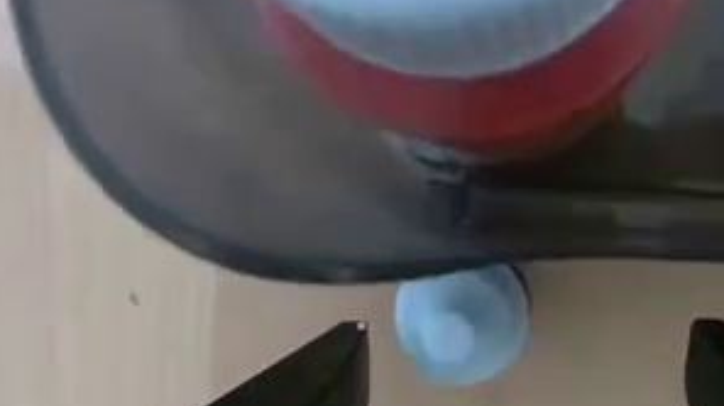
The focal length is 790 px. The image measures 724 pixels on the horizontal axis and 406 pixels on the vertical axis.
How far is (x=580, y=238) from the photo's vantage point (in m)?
0.131

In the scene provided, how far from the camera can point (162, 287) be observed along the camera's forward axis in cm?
14.7

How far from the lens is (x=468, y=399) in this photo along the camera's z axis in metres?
0.136

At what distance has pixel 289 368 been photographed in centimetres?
8.9

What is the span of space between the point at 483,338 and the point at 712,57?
0.062 m

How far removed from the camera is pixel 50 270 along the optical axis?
0.150 metres

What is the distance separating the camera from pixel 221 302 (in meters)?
0.145

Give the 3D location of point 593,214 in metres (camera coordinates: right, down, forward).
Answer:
(0.039, 0.002, 0.131)

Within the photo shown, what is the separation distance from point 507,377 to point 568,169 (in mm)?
37

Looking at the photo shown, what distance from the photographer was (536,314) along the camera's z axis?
13.4 centimetres

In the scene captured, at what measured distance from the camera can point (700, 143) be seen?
12.7cm

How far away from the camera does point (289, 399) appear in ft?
0.262

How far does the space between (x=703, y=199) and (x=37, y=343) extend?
4.74 inches

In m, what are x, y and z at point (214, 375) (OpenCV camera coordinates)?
(-0.026, 0.031, 0.145)

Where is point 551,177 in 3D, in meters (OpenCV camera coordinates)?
(0.032, -0.004, 0.131)

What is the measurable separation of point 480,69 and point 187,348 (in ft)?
0.359
